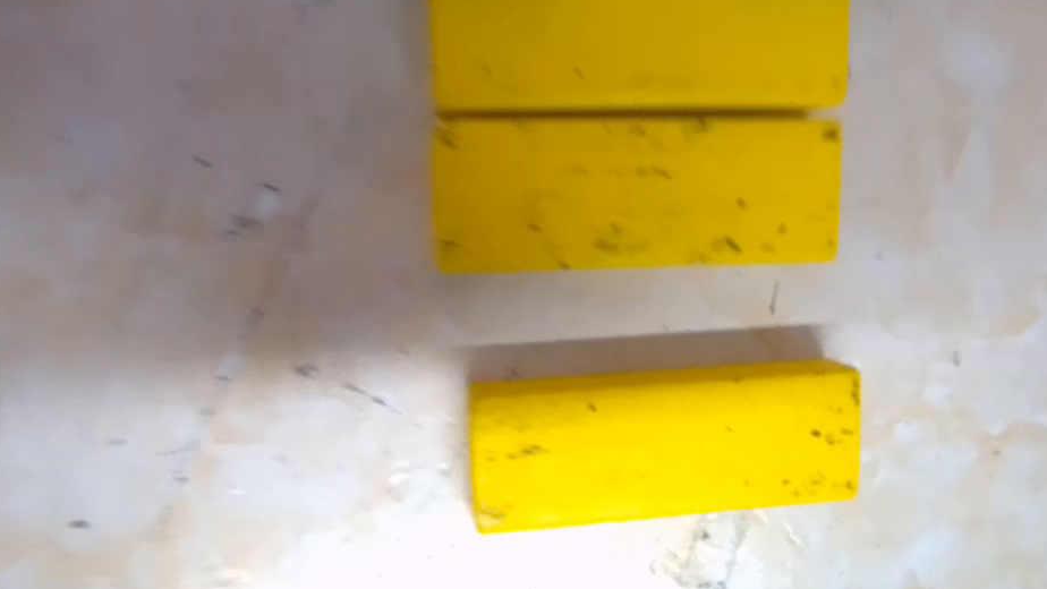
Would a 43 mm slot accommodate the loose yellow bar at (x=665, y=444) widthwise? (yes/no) Yes.
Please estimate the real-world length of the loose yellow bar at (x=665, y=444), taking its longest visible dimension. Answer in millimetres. 90 mm.
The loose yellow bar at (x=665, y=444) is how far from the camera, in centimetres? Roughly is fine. 17 cm.
